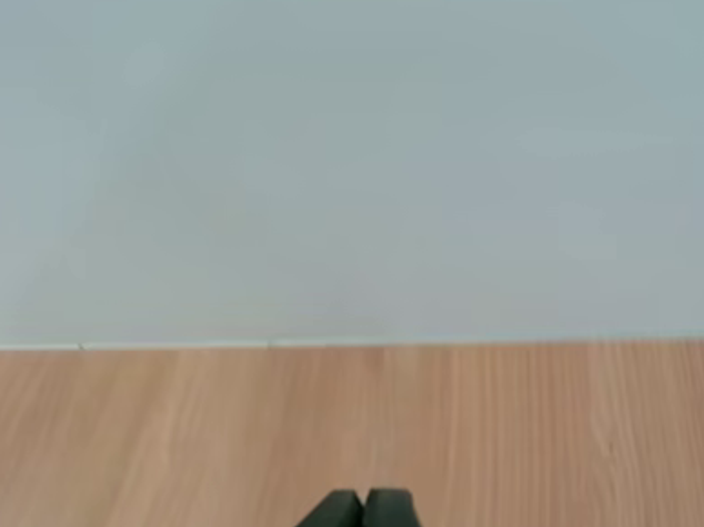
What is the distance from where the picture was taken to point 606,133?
1.022ft

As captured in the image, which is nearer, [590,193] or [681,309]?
[590,193]

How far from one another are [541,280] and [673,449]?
0.116m

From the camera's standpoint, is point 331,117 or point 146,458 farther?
point 146,458

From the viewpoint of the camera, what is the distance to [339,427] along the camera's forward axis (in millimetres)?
414

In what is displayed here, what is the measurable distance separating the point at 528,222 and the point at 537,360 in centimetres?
9.9

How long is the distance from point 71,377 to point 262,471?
6.70 inches

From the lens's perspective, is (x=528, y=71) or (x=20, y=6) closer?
(x=528, y=71)

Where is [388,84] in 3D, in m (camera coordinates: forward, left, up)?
(0.315, -0.017, 0.077)

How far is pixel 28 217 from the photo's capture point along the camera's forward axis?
0.417 metres

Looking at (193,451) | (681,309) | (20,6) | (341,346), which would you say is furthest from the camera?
(341,346)

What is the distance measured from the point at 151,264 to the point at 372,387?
0.148m

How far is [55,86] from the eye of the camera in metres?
0.348

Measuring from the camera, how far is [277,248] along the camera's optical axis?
401 mm

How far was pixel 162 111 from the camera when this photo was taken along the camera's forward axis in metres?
0.348

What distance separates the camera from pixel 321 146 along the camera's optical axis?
34.6 centimetres

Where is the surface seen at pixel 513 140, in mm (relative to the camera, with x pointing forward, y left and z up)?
(323, -75, 56)

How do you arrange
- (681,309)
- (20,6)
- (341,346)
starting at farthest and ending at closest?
(341,346) > (681,309) > (20,6)

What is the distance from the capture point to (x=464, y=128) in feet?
1.060

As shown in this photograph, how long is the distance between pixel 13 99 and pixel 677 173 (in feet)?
1.023

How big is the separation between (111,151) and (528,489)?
0.272 m

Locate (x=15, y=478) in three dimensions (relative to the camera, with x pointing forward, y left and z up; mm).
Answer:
(447, 204, -132)

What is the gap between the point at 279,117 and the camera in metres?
0.338
